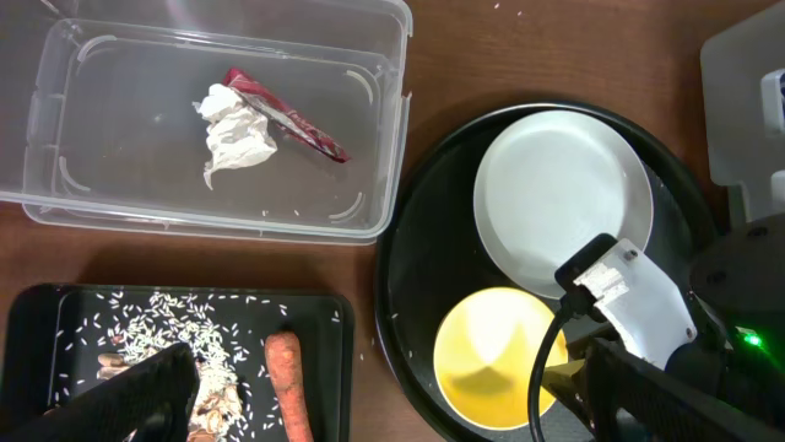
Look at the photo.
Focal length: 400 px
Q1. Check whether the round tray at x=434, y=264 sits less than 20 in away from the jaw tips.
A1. Yep

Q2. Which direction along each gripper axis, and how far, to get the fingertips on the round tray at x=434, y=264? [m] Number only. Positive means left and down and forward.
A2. (-0.041, +0.137, +0.261)

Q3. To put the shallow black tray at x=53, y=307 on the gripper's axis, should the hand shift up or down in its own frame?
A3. down

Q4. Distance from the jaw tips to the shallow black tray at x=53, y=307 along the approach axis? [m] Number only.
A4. 0.200

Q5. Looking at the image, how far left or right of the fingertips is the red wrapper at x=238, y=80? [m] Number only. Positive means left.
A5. +0.138

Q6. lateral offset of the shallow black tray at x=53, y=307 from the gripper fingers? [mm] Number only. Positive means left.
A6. +292

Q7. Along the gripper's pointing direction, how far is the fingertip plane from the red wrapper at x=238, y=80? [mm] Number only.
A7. 301

